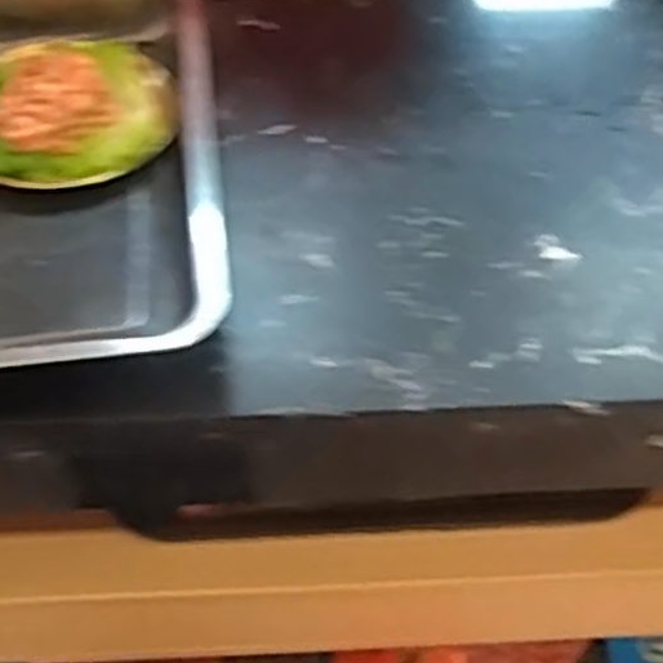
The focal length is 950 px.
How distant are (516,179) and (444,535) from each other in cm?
35.5

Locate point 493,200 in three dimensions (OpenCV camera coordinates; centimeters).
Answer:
(11.8, -9.6, 68.5)

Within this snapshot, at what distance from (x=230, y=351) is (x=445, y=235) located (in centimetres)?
17.7

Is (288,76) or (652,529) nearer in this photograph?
(288,76)

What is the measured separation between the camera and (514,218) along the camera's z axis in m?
0.673

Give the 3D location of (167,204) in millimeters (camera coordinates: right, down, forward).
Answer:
(-118, -92, 679)

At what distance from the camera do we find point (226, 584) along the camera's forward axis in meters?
0.883

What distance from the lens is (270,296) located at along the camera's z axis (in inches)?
24.57

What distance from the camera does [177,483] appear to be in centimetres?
60.5

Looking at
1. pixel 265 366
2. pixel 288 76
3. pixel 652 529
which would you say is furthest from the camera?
pixel 652 529

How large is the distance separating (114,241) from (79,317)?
67 millimetres

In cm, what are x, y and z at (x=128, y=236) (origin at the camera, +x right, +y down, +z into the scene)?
(-14.1, -6.6, 65.9)

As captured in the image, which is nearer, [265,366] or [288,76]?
[265,366]

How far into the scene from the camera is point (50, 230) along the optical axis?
661 mm

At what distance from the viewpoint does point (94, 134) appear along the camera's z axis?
0.700 meters

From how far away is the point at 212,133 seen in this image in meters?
0.689

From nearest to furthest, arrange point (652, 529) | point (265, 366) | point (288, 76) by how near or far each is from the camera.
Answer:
point (265, 366)
point (288, 76)
point (652, 529)

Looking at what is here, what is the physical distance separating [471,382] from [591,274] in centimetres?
13.1

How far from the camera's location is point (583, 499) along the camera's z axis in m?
0.871

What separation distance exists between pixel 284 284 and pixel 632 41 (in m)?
0.411

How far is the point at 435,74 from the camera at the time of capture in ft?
2.573

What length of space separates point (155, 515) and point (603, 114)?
456 mm

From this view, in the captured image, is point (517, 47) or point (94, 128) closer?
point (94, 128)
